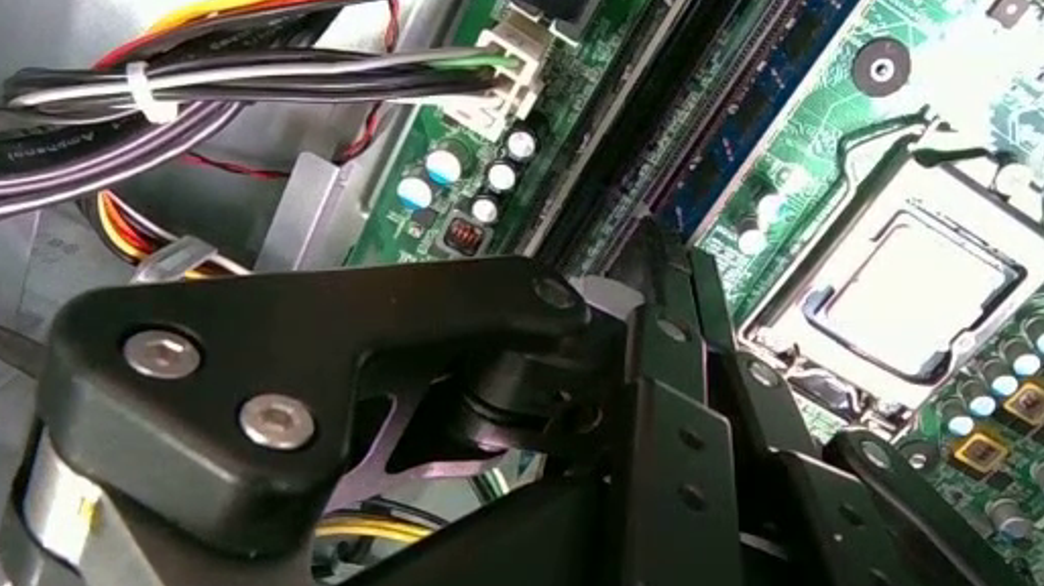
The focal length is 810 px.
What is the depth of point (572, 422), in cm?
11.3
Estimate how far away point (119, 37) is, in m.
0.20
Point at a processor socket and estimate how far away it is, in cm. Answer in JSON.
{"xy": [931, 259], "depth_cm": 18.4}
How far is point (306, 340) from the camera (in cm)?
8.4
